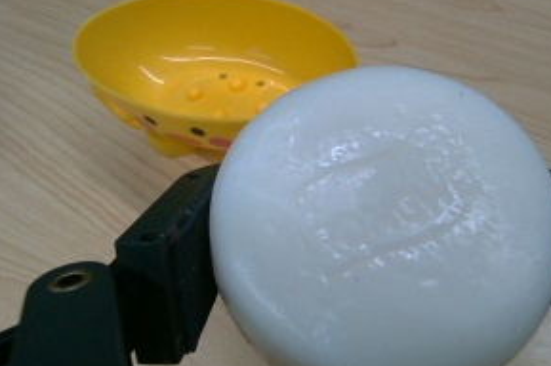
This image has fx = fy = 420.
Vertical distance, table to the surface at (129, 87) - 3.5 centimetres
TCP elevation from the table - 7.5 centimetres
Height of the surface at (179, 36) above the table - 3.9 centimetres
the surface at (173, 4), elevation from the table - 5.2 centimetres
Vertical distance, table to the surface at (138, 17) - 5.0 centimetres
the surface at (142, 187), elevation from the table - 0.0 centimetres
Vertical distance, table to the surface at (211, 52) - 3.2 centimetres
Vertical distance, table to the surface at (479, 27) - 0.0 centimetres
